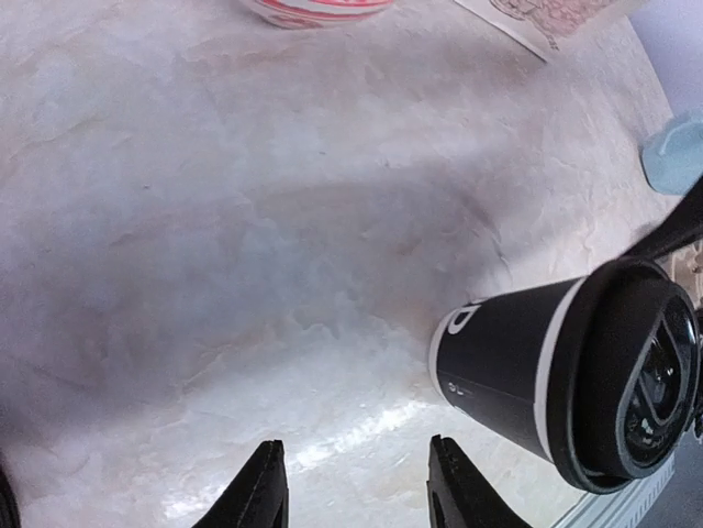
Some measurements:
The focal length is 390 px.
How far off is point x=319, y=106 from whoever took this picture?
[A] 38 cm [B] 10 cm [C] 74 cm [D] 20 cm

D

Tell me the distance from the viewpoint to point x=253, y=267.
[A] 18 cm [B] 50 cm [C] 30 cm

A

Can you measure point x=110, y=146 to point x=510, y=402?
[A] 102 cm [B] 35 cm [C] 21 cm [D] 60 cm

C

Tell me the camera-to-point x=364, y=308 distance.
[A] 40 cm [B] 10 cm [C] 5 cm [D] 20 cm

D

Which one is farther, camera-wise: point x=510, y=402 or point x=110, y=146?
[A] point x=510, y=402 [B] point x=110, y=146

B

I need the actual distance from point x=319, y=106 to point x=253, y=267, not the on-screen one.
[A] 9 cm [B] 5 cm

A

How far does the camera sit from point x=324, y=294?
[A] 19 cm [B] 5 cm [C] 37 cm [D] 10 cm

A

